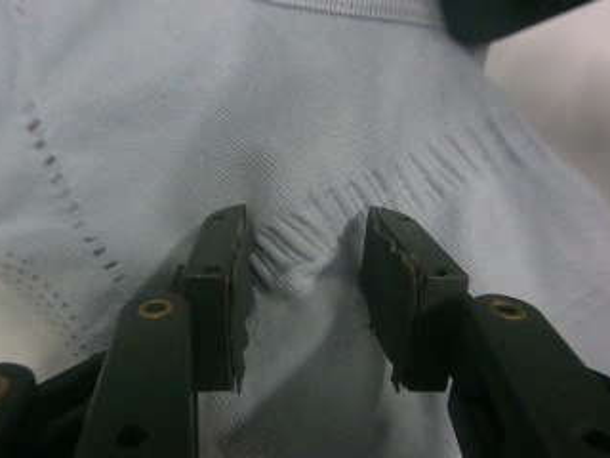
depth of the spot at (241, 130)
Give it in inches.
4.5 in
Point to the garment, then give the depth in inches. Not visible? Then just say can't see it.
(246, 115), 4.6 in
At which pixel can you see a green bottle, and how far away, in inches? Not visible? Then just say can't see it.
can't see it
